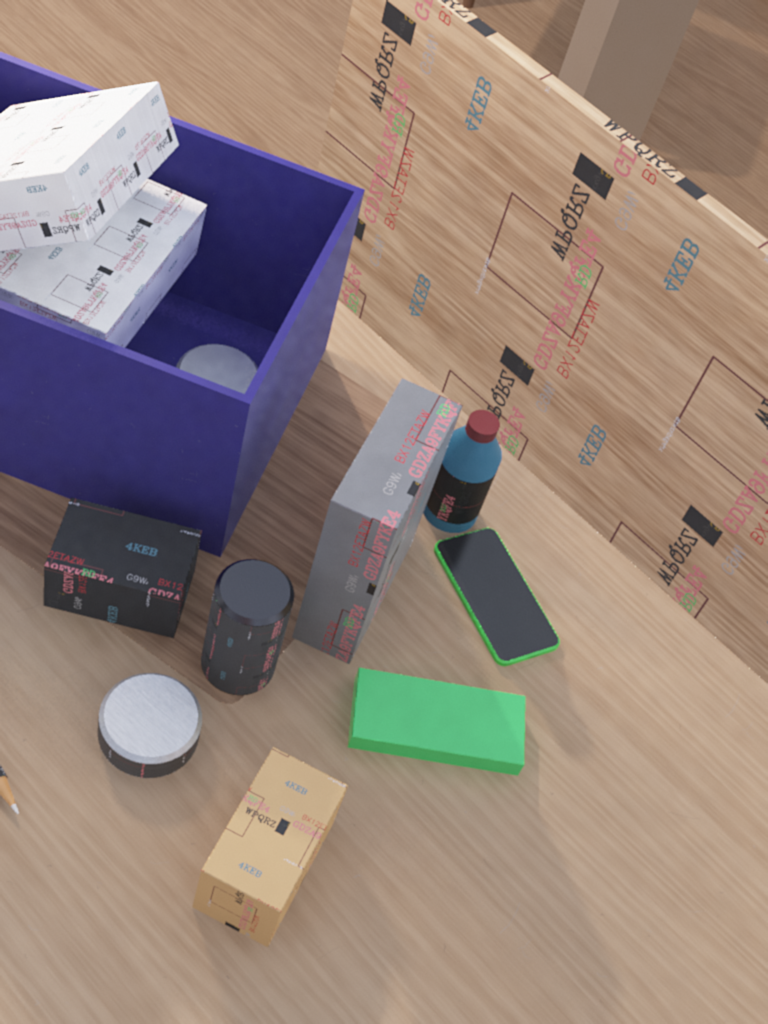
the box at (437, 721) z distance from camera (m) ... 1.3
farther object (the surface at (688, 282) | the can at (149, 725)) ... surface at (688, 282)
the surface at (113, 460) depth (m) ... 1.3
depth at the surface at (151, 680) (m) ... 1.2
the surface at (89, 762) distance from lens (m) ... 1.2
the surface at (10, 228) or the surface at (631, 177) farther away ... surface at (631, 177)
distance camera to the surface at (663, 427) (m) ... 1.7
